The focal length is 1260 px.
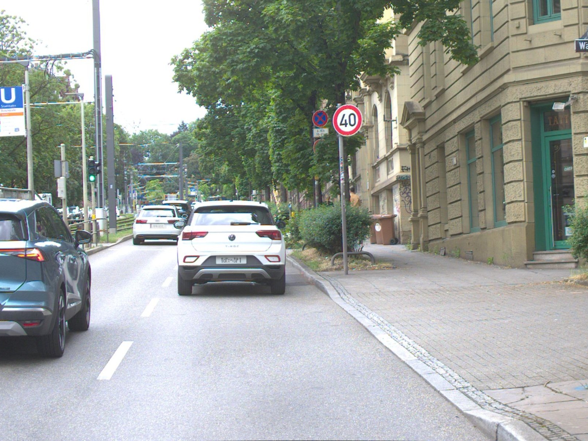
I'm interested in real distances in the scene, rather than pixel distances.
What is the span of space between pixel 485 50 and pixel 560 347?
40.9ft

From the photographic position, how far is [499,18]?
26.2 metres

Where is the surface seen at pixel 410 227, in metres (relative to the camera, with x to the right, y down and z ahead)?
(3.59, 0.21, 38.78)

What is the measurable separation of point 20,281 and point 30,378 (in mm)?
845

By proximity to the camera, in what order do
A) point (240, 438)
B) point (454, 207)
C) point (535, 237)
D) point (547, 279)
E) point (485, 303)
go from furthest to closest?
point (454, 207) → point (535, 237) → point (547, 279) → point (485, 303) → point (240, 438)

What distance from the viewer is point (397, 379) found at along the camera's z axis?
36.0 feet

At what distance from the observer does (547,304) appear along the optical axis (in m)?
16.8

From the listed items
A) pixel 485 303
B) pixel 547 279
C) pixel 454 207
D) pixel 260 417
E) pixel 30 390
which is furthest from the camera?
pixel 454 207

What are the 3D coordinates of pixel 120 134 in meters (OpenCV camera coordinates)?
(-7.79, -3.84, 56.55)

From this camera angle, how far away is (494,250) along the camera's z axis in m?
26.1

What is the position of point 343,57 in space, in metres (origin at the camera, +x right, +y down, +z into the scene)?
(1.03, -3.38, 26.30)

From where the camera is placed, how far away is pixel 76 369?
38.1 ft

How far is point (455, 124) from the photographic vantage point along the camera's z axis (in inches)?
1184

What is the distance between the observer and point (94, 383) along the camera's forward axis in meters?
10.8

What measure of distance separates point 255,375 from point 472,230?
18001mm

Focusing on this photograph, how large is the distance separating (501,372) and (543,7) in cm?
1412

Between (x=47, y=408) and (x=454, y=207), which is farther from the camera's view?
(x=454, y=207)

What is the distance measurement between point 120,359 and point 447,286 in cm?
914

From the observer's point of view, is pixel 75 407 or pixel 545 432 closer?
pixel 545 432

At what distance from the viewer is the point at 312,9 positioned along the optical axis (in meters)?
23.3

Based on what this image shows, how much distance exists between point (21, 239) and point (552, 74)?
562 inches

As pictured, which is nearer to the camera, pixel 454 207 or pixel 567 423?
pixel 567 423

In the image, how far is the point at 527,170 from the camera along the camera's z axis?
23.5 m
